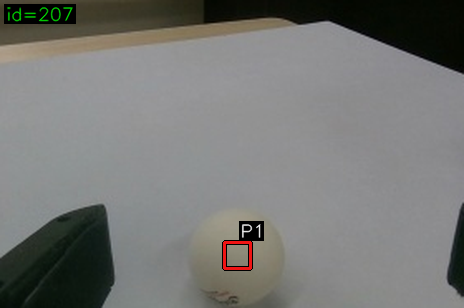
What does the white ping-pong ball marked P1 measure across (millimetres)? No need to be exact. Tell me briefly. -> Around 37 mm, I'd say.
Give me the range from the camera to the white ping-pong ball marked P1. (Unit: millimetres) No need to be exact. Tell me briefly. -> Somewhere near 136 mm.
